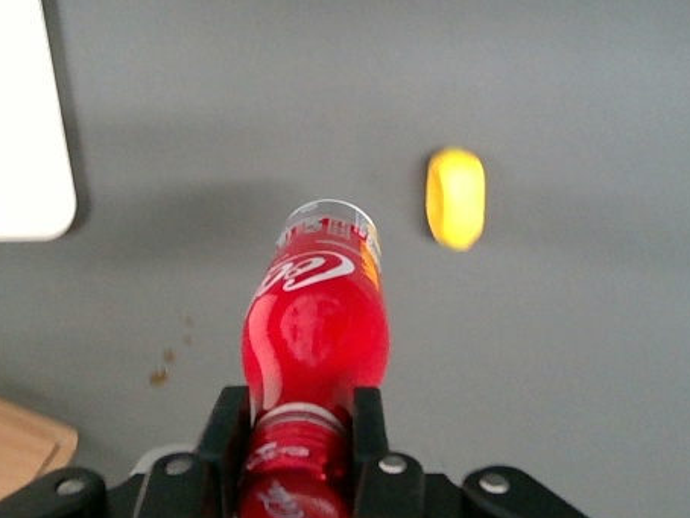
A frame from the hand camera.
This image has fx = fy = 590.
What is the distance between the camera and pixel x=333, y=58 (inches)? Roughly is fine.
Maybe 18 in.
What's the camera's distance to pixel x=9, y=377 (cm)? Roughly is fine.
Roughly 57 cm from the viewpoint.
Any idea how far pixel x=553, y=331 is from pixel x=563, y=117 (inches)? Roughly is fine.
roughly 8 in
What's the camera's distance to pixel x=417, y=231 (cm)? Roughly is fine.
The camera is 52 cm from pixel x=417, y=231.
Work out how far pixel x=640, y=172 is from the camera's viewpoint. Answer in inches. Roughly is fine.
The camera is 20 in from pixel x=640, y=172.
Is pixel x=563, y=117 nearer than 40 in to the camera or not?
yes
